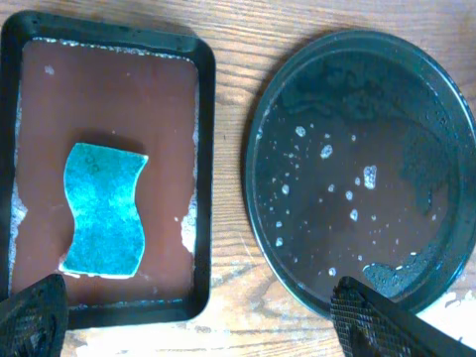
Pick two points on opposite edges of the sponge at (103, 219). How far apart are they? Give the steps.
Actual span: about 11.7 cm
Endpoints: (101, 275), (106, 147)
Span in pixels = sqrt((106 - 101)^2 + (275 - 147)^2) = 128 px
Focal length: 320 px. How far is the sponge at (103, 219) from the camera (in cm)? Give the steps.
Depth = focal length * actual span / span in pixels = 320 * 11.7 / 128 = 29.2 cm
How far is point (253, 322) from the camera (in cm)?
35.9
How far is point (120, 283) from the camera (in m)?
0.31
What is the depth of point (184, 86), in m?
0.34
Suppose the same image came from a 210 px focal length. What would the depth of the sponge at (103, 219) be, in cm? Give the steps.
Depth = focal length * actual span / span in pixels = 210 * 11.7 / 128 = 19.2 cm
